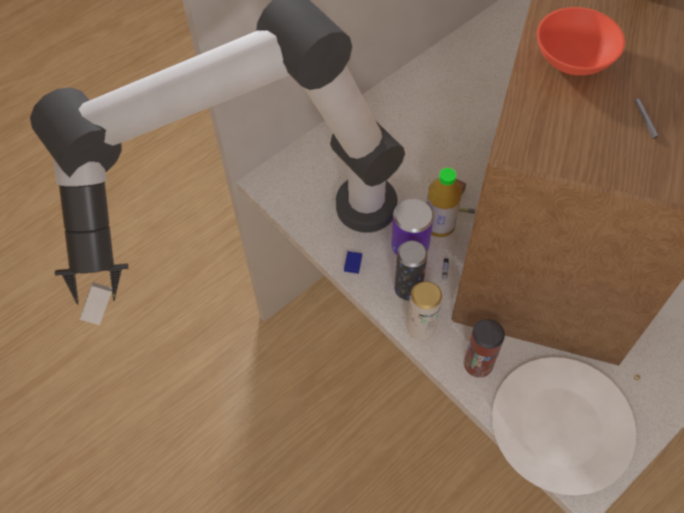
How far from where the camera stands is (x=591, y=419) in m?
1.324

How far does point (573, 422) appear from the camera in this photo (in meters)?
1.321

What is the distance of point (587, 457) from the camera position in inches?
50.80

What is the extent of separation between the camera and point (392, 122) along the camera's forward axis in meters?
1.670

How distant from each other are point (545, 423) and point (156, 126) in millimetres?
800

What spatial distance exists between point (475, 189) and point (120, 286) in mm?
1127

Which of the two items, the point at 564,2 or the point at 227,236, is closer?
the point at 564,2

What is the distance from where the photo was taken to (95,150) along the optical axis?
1110mm

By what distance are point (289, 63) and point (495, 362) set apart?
0.627m

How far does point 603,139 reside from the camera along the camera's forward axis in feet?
3.420

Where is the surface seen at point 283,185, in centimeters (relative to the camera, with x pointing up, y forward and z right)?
(14.6, 159.1, -12.0)

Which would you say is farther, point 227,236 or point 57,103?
point 227,236

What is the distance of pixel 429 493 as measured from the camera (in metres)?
1.901

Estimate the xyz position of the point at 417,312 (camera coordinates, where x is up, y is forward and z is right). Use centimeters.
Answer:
(-9.5, 131.6, 12.8)

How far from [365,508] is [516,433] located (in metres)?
0.698

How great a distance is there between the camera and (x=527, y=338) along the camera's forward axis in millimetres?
1392

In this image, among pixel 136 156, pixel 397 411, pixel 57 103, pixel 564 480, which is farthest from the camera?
pixel 136 156
